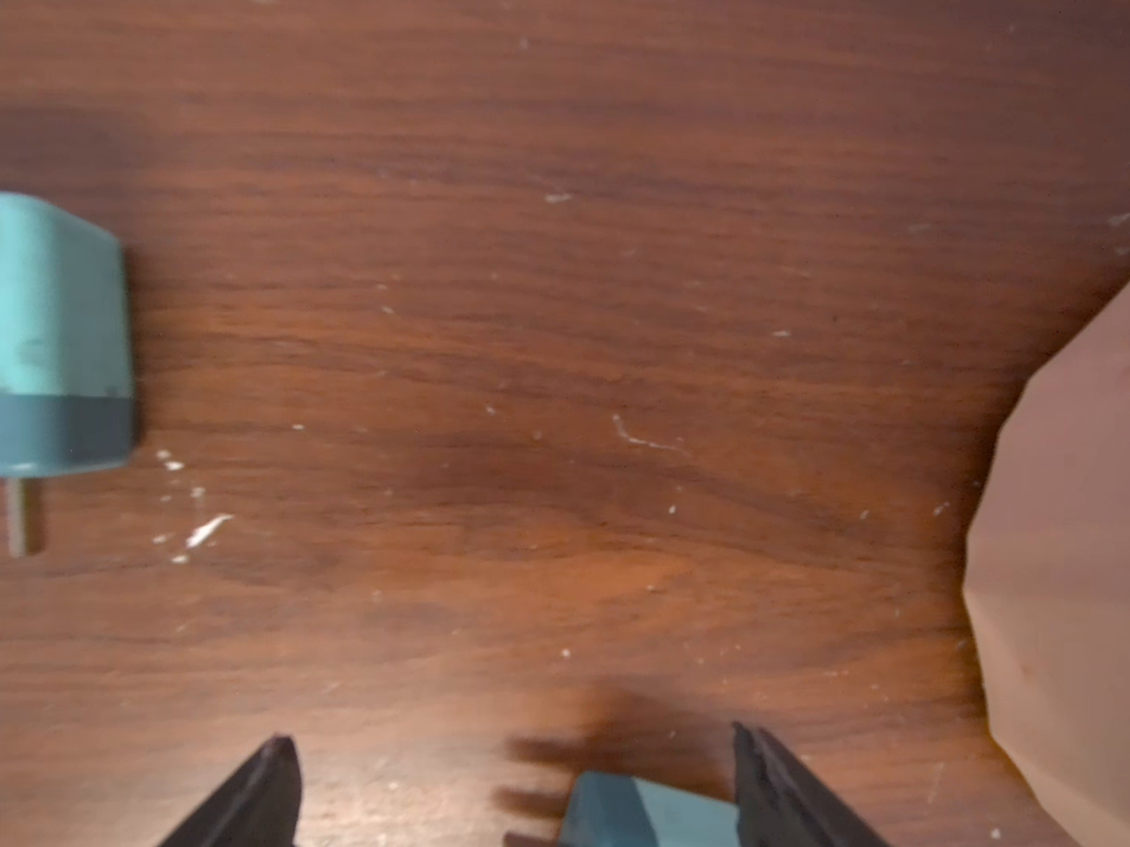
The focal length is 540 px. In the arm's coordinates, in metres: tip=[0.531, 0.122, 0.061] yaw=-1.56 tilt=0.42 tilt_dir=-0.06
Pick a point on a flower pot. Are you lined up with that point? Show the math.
Flower pot: at (1119, 563)
Spot straight below the gripper: (505, 682)
Gap right in the image ≈ 0.111 m
Gap up in the image ≈ 0.034 m
Image right, in the arm's axes = (cos(yaw), sin(yaw)) = (cos(-1.56), sin(-1.56)) = (0.011, -1.000)
Image up, in the arm's axes = (-sin(yaw), cos(yaw)) = (1.000, 0.011)
Move = gap right * image right + gap up * image up = 0.111 * (0.011, -1.000) + 0.034 * (1.000, 0.011) = (0.035, -0.111) m
New position = tip + move = (0.531, 0.122) + (0.035, -0.111) = (0.566, 0.011) m
Distance to move = sqrt(0.035^2 + (-0.111)^2) = 0.116 m
Lined up (within 0.02 m)? 0.116 >= 0.02, so no
